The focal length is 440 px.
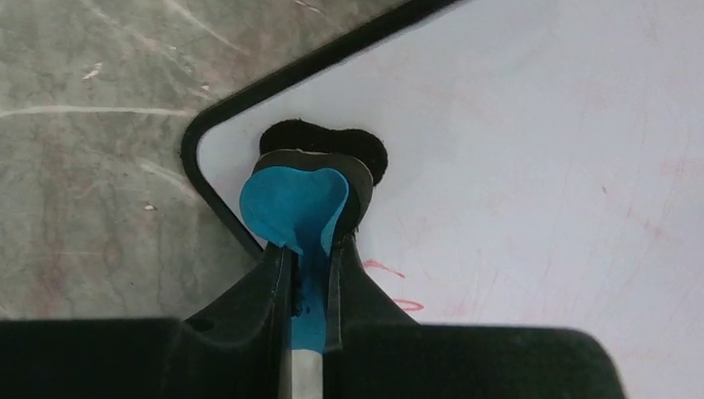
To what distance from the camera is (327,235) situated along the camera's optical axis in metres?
0.122

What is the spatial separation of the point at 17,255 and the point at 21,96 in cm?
4.8

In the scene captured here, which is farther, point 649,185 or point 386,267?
point 386,267

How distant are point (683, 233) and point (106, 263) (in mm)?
184

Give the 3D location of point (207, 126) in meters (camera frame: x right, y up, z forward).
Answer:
(-0.049, 0.025, 0.148)

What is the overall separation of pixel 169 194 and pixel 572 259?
13.7cm

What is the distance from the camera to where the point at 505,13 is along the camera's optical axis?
0.115m

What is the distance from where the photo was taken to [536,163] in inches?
5.29

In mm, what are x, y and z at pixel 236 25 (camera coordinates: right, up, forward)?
(-39, 59, 145)

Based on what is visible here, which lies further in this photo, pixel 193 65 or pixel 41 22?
pixel 193 65

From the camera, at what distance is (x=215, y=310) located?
0.084 meters

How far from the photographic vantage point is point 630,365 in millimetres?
174

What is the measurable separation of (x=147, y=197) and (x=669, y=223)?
6.54 inches

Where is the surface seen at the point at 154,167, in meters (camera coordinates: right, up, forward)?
(-0.066, 0.010, 0.144)

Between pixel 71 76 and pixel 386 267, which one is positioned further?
pixel 386 267

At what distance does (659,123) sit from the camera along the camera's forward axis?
12.5 cm

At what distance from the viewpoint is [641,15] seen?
0.371 ft

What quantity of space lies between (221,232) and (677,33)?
0.490 feet

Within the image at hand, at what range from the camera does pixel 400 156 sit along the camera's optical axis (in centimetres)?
13.7

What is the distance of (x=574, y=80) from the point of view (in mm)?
122

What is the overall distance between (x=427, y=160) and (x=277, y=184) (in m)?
0.047
